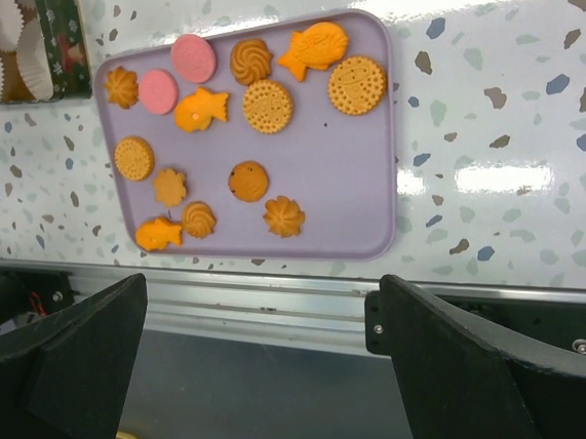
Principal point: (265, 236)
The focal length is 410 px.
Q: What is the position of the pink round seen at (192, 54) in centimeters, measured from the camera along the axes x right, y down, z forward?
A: (-6.8, -16.8, 37.2)
